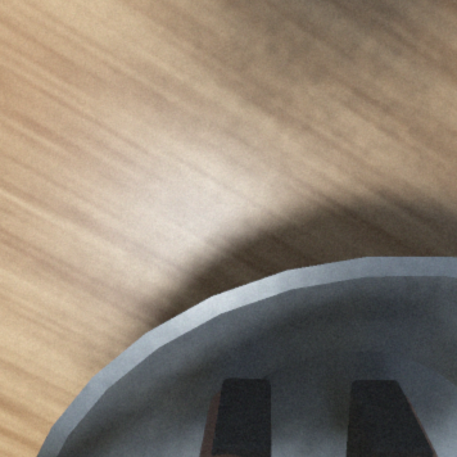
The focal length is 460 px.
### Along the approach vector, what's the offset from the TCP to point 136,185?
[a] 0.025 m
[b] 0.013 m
b

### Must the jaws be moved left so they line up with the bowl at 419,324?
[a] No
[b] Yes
a

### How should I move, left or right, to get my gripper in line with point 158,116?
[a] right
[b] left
b

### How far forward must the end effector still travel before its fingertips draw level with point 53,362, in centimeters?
1.2 cm

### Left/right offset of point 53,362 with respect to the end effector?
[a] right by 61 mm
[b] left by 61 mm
b

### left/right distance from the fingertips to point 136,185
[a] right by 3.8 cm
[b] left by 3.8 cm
b

